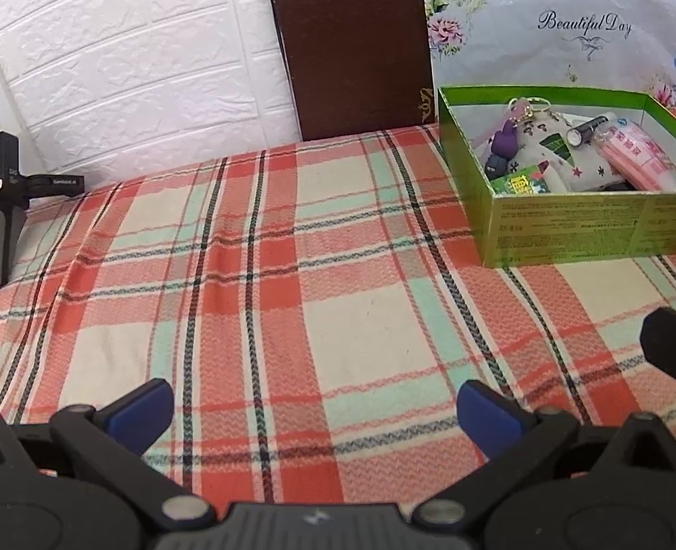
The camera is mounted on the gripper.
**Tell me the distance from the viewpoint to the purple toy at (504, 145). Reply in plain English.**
The camera sees the purple toy at (504, 145) at a depth of 35.2 cm.

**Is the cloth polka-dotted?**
No, it's plaid.

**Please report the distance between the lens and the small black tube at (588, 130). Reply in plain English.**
The small black tube at (588, 130) sits 32.8 cm from the camera.

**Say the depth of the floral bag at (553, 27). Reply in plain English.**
The z-distance from the camera to the floral bag at (553, 27) is 44.0 cm.

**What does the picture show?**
A robot gripper faces a plaid-covered surface with an open box of small items, a dark brown panel and a white brick-patterned wall behind it.

